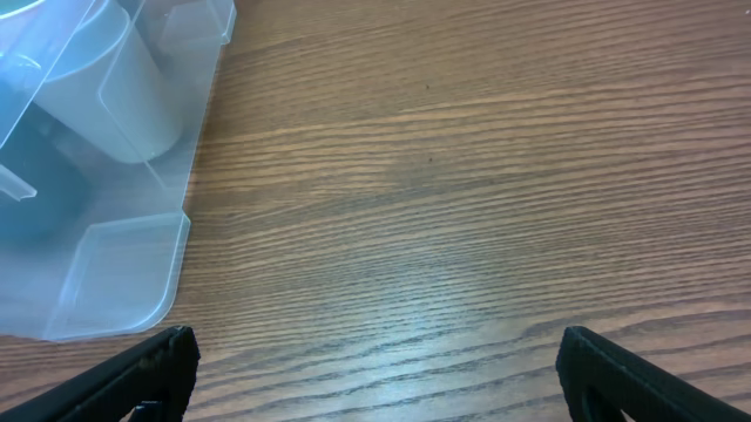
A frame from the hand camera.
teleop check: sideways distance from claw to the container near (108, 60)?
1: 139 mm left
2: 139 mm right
1
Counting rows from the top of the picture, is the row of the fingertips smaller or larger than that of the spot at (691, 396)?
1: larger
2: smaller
2
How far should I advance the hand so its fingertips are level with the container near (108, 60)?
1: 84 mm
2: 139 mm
2
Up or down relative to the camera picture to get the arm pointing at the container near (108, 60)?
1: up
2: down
1
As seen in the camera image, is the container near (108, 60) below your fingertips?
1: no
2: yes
1
